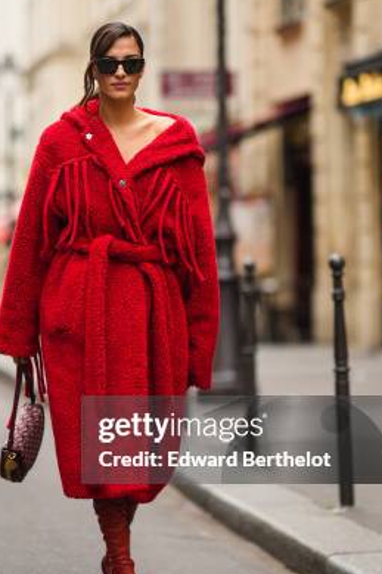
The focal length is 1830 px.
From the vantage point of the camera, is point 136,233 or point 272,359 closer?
point 136,233

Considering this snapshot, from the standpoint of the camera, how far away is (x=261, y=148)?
2702 cm

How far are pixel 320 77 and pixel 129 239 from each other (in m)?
18.3

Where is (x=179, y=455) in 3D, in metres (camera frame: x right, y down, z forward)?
(-0.04, 0.58, 6.27)

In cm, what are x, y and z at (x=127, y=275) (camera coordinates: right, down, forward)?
(-21, -4, 602)

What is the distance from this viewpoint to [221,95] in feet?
51.2

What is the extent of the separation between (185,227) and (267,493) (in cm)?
349

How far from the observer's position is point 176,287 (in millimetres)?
6157

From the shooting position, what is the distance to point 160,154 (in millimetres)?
6101

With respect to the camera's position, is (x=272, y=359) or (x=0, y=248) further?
(x=0, y=248)

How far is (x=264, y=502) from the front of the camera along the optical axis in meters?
8.98

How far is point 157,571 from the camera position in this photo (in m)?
7.54

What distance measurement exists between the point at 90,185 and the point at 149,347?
0.57 m

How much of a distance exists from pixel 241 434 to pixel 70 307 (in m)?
1.21

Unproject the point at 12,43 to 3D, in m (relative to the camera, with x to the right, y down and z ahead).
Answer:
(-5.90, -8.04, 60.21)

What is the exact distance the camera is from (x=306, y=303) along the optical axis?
2573 cm

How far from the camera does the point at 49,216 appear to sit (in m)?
6.07

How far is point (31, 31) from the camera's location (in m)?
54.7

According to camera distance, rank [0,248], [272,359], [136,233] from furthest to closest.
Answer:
[0,248]
[272,359]
[136,233]

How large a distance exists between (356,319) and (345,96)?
3.78 metres

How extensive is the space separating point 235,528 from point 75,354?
3048 millimetres

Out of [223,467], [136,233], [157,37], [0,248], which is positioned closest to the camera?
[136,233]
